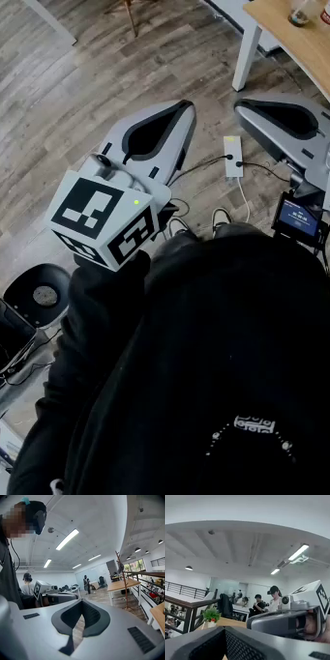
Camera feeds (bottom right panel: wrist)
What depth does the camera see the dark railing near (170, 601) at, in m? 1.021 metres.
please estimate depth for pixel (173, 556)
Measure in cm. 616.1 centimetres.
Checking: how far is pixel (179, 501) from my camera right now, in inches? 48.1 inches.
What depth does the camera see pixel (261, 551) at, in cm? 467.8 centimetres.
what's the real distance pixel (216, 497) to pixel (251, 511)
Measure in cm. 63.4 centimetres.
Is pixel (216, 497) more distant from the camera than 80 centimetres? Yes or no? Yes.
